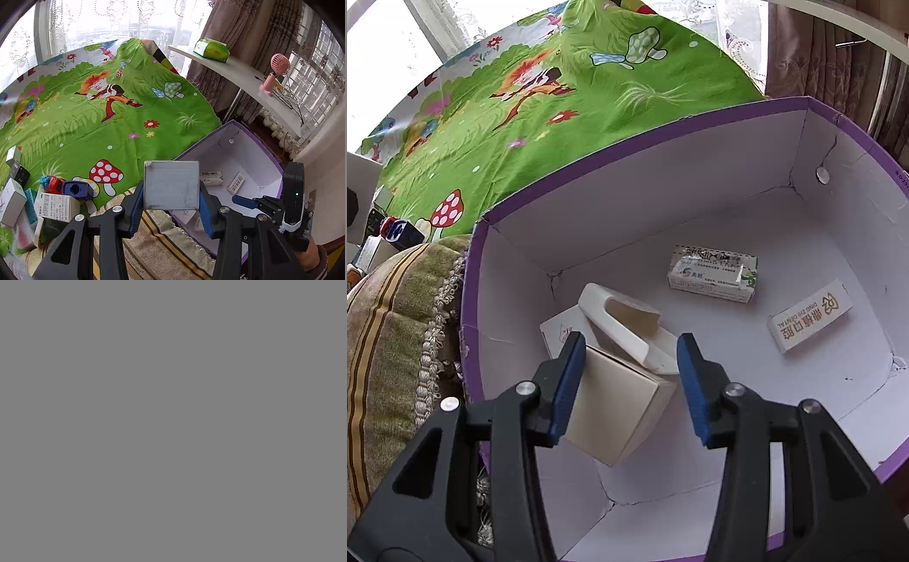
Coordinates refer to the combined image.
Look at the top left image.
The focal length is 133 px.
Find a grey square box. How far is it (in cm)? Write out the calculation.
Position in the image: (171, 183)
Opposite edges: (144, 184), (199, 186)
Apparent size = √((199 − 144)² + (186 − 184)²) = 55 px
Real size ≈ 4.3 cm
Distance from the camera = focal length × real size / apparent size = 133 × 4.3 / 55 = 10.4 cm
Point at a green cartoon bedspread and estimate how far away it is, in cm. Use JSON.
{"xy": [121, 134], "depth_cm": 27.0}
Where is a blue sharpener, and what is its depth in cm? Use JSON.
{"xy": [77, 189], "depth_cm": 16.6}
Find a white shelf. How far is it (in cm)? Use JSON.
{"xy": [248, 82], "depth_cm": 39.3}
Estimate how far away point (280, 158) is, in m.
1.174
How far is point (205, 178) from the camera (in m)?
0.334
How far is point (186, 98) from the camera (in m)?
0.356
